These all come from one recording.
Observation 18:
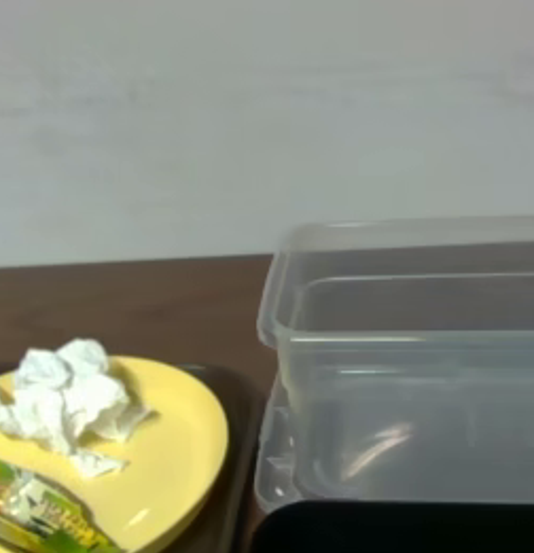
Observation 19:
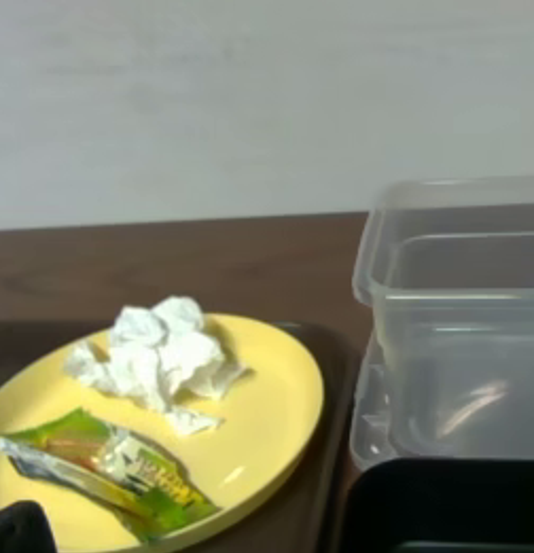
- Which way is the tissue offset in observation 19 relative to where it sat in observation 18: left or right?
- right
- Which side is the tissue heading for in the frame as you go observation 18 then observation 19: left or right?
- right
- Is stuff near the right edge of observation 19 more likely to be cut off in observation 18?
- no
